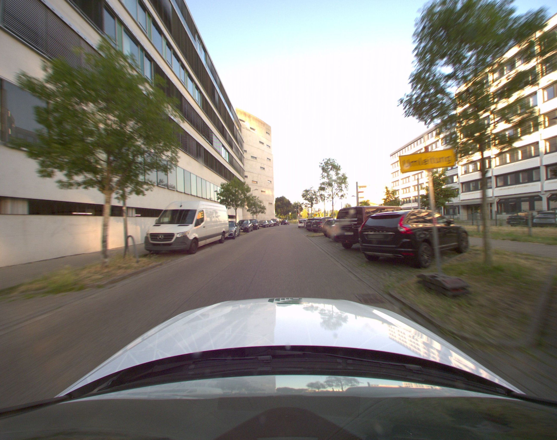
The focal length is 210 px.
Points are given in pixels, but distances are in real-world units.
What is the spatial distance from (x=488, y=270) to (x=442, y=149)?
292 cm

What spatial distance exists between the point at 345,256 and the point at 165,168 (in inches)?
289

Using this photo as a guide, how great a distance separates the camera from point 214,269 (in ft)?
21.2

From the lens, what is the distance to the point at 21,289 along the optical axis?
4.30m

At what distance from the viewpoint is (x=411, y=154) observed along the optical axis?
13.1 feet

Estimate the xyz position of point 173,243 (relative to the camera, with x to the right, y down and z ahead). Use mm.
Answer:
(-4511, 1016, 8631)

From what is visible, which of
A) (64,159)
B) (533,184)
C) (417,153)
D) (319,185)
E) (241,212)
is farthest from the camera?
(241,212)

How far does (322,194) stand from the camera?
19.0 m

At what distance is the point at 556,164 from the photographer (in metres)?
24.8

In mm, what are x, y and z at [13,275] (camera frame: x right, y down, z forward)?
(-7264, 1497, 5620)

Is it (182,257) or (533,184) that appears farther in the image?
(533,184)

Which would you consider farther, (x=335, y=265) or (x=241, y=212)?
(x=241, y=212)

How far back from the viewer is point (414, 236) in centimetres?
564

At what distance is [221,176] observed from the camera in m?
31.2

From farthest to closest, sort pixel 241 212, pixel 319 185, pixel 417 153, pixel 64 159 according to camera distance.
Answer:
pixel 241 212
pixel 319 185
pixel 64 159
pixel 417 153

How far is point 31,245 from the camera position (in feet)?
25.0

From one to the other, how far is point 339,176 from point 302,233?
7082 millimetres

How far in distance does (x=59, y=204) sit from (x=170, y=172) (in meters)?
7.00

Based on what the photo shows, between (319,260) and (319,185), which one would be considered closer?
(319,260)

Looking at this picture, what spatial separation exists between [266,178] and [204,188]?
35.2 metres

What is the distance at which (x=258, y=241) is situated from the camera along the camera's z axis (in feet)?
46.9

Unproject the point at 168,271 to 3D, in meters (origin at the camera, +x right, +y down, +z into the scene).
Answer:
(-3.38, 1.55, 6.17)

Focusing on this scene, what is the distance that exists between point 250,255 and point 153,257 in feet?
12.8
